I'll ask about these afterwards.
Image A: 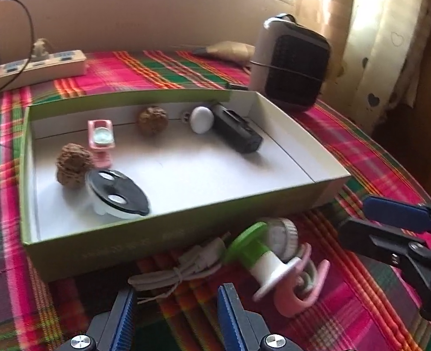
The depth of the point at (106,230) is 10 cm.
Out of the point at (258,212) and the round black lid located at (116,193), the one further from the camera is the point at (258,212).
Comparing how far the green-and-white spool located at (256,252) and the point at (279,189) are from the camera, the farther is the point at (279,189).
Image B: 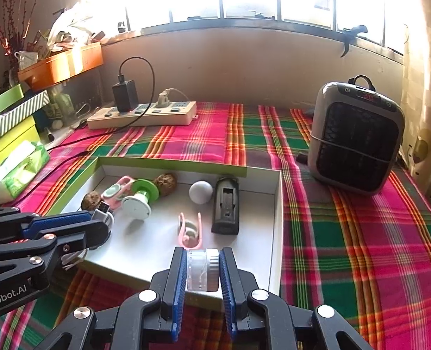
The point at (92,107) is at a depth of 56 cm.
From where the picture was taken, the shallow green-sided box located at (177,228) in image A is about 13 cm away.
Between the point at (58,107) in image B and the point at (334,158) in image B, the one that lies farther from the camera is the point at (58,107) in image B.
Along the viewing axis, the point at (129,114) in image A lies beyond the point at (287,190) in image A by 6 cm.
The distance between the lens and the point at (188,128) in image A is 25 cm.
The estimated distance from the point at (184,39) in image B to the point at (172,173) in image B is 42 cm.
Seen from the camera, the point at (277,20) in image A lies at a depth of 31 cm.
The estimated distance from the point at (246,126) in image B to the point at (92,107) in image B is 47 cm.
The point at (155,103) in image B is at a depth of 43 cm.
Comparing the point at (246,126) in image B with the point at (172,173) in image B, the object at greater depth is the point at (246,126) in image B.
